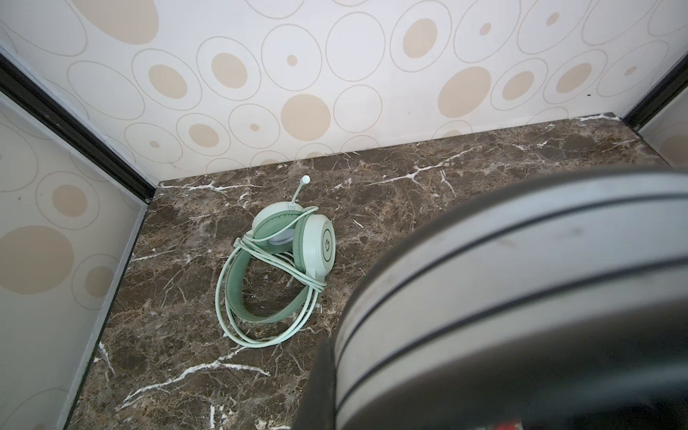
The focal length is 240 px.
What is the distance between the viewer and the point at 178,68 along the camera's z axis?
41.1 cm

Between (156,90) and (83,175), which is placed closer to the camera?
(156,90)

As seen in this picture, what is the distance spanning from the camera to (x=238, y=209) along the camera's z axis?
0.529 m

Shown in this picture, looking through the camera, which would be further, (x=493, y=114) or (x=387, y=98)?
(x=493, y=114)

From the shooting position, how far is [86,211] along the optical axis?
48.5cm

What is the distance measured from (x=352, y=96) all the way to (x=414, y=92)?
0.127 metres

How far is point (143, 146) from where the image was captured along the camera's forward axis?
526mm

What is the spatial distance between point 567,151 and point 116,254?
100.8 centimetres

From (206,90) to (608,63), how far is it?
0.777m

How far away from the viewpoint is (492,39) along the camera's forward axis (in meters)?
0.422

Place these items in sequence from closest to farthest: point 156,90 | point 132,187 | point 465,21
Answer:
point 465,21
point 156,90
point 132,187

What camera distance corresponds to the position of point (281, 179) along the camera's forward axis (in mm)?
561

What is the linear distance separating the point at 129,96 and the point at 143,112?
0.032 meters

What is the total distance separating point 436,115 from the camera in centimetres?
53.7

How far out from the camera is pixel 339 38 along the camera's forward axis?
0.400 metres

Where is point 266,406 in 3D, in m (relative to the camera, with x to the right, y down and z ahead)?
(-0.107, 0.259, 0.348)

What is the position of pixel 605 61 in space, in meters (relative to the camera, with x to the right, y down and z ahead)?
(0.516, -0.280, 0.468)

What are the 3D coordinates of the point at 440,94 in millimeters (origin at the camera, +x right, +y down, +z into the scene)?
(206, -233, 498)

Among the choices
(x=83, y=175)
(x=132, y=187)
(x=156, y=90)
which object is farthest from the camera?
(x=132, y=187)

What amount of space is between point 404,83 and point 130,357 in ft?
2.189

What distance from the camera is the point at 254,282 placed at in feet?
1.453

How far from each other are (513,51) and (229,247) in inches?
25.27

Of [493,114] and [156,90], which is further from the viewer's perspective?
[493,114]
